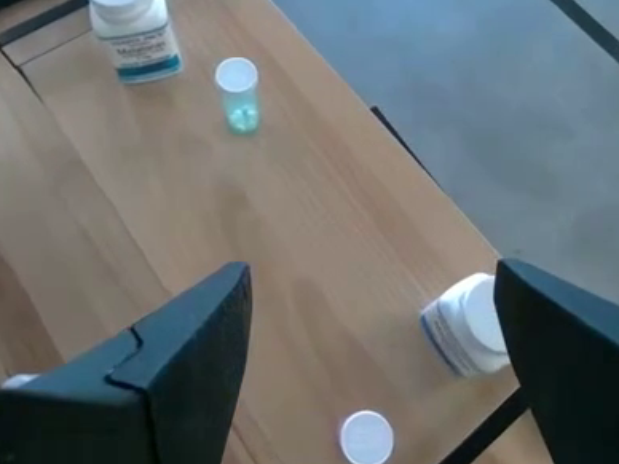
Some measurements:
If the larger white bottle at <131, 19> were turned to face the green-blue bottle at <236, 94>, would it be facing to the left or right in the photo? right
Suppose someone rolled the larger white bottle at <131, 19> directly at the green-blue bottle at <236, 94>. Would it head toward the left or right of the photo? right
